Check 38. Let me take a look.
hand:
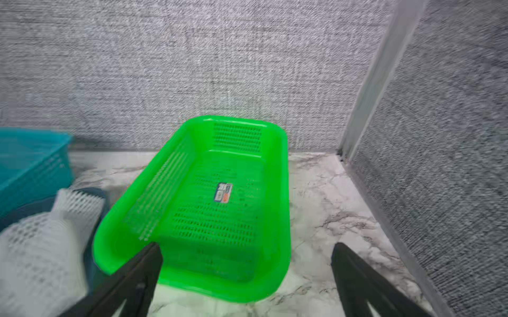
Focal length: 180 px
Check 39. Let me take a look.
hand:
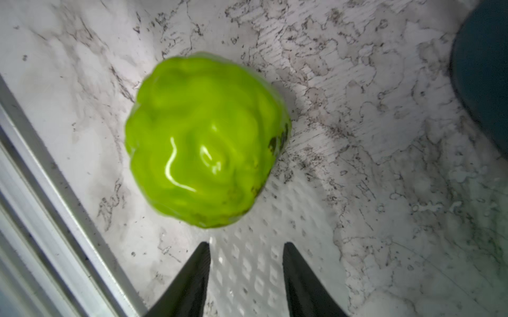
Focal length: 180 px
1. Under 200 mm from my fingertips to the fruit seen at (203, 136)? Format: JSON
{"result": true}
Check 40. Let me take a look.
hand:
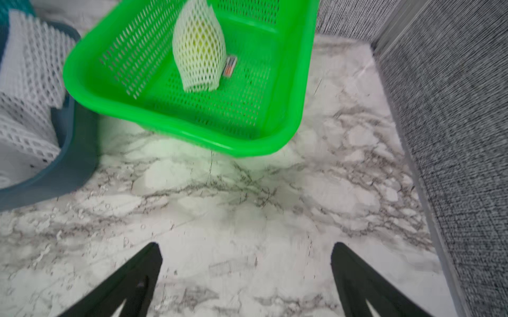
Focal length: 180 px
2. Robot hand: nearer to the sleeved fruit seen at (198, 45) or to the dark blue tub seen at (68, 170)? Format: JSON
{"result": "dark blue tub"}
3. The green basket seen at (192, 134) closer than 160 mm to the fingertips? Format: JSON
{"result": true}
